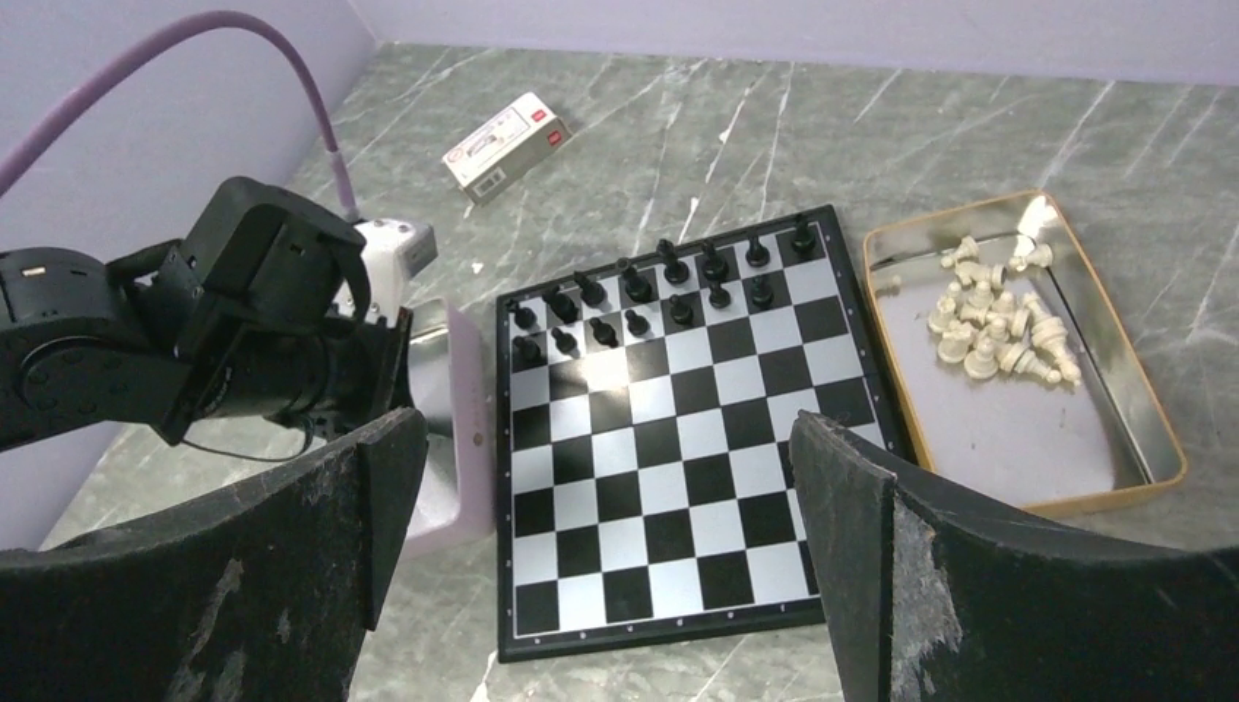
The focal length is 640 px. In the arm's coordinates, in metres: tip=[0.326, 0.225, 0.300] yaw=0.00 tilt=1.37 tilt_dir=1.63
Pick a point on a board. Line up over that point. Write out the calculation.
Board: at (656, 549)
Where the gripper would land: (762, 584)
Offset right in the image ≈ -0.065 m
Offset up in the image ≈ 0.024 m
Image right, in the arm's axes = (cos(yaw), sin(yaw)) = (cos(0.00), sin(0.00)) = (1.000, 0.000)
Image up, in the arm's axes = (-sin(yaw), cos(yaw)) = (0.000, 1.000)
Move = offset right × image right + offset up × image up = -0.065 × (1.000, 0.000) + 0.024 × (0.000, 1.000) = (-0.065, 0.024) m
New position = tip + move = (0.326, 0.225) + (-0.065, 0.024) = (0.261, 0.249) m
Length of the move = √((-0.065)² + 0.024²) = 0.069 m
Already lined up (within 0.02 m)? 0.069 ≥ 0.02, so no
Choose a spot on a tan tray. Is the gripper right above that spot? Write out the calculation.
Tan tray: at (1064, 449)
Where the gripper would land: (762, 584)
Offset right in the image ≈ 0.183 m
Offset up in the image ≈ 0.069 m
Image right, in the arm's axes = (cos(yaw), sin(yaw)) = (cos(0.00), sin(0.00)) = (1.000, 0.000)
Image up, in the arm's axes = (-sin(yaw), cos(yaw)) = (0.000, 1.000)
Move = offset right × image right + offset up × image up = 0.183 × (1.000, 0.000) + 0.069 × (0.000, 1.000) = (0.183, 0.069) m
New position = tip + move = (0.326, 0.225) + (0.183, 0.069) = (0.509, 0.294) m
Length of the move = √(0.183² + 0.069²) = 0.196 m
Lined up (within 0.02 m)? 0.196 ≥ 0.02, so no
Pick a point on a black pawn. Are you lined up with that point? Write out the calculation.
Black pawn: at (672, 266)
Where the gripper would land: (762, 584)
Offset right in the image ≈ -0.043 m
Offset up in the image ≈ 0.228 m
Image right, in the arm's axes = (cos(yaw), sin(yaw)) = (cos(0.00), sin(0.00)) = (1.000, 0.000)
Image up, in the arm's axes = (-sin(yaw), cos(yaw)) = (0.000, 1.000)
Move = offset right × image right + offset up × image up = -0.043 × (1.000, 0.000) + 0.228 × (0.000, 1.000) = (-0.043, 0.228) m
New position = tip + move = (0.326, 0.225) + (-0.043, 0.228) = (0.283, 0.453) m
Length of the move = √((-0.043)² + 0.228²) = 0.232 m
Lined up (within 0.02 m)? 0.232 ≥ 0.02, so no
